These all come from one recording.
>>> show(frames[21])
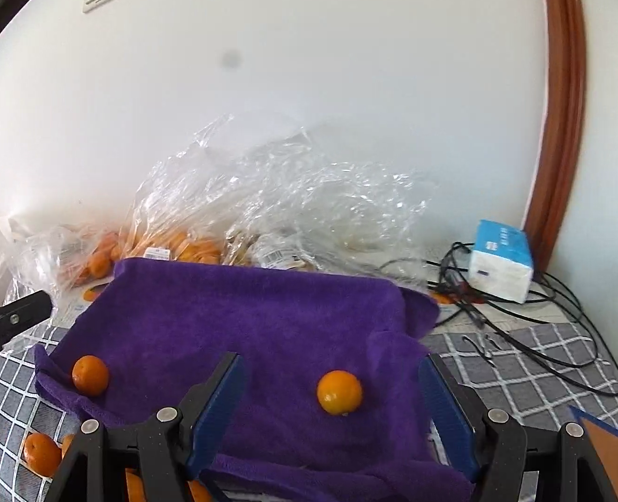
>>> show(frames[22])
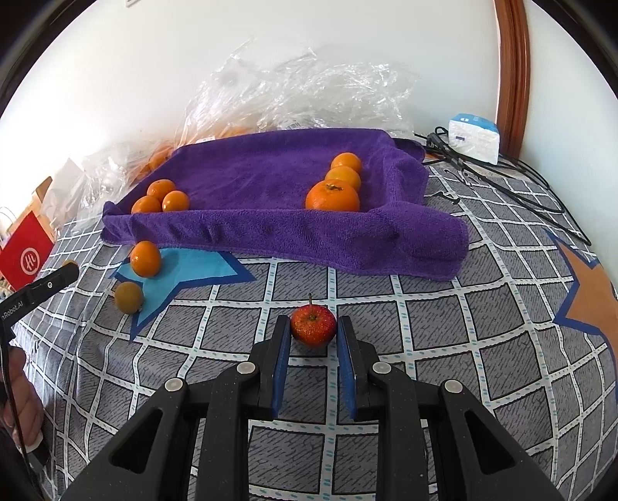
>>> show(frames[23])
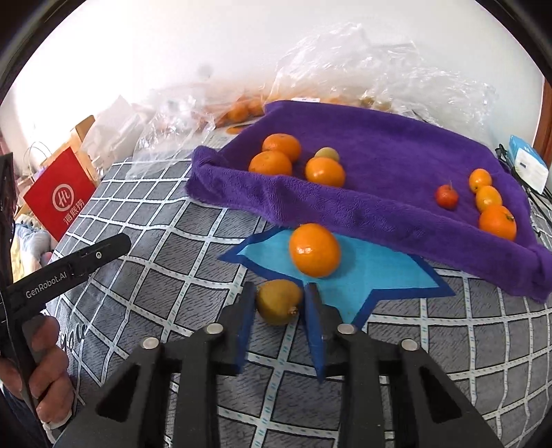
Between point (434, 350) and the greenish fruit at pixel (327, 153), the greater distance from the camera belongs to the greenish fruit at pixel (327, 153).
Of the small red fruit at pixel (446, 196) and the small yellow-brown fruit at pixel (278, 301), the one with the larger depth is the small red fruit.
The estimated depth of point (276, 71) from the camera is 30.9 cm.
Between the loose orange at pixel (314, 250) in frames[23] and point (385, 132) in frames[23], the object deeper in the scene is point (385, 132) in frames[23].
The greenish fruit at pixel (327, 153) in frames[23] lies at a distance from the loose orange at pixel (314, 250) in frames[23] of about 11.3 cm.
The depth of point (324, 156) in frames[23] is 17.5 cm.
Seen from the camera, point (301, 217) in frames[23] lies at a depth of 15.6 cm.
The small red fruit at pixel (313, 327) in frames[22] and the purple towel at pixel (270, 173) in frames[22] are 21.9 cm apart.
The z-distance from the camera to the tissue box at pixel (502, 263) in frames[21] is 30.1 cm.
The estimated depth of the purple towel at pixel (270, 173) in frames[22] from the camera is 27.1 cm.
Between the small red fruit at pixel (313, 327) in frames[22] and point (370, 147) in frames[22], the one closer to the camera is the small red fruit at pixel (313, 327) in frames[22].
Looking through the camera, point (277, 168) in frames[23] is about 17.5 cm away.
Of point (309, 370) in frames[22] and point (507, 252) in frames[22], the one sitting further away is point (507, 252) in frames[22].
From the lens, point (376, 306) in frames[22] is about 13.9 cm away.
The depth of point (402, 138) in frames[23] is 23.8 cm.
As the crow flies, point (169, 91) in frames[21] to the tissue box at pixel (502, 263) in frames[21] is 52.7 cm.
